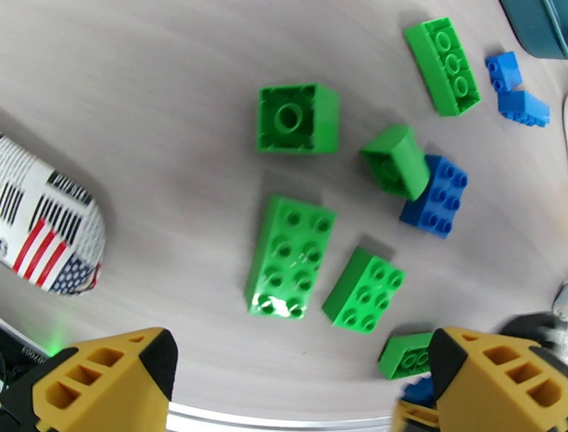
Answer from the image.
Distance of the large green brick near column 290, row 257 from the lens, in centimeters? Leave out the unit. 14.6
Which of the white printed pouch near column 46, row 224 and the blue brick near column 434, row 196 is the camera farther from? blue brick
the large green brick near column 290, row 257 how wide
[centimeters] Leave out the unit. 3.5
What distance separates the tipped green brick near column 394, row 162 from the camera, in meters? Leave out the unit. 0.146
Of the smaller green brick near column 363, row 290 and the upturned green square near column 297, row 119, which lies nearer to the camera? upturned green square
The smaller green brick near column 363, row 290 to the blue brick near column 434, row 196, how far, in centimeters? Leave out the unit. 7.3
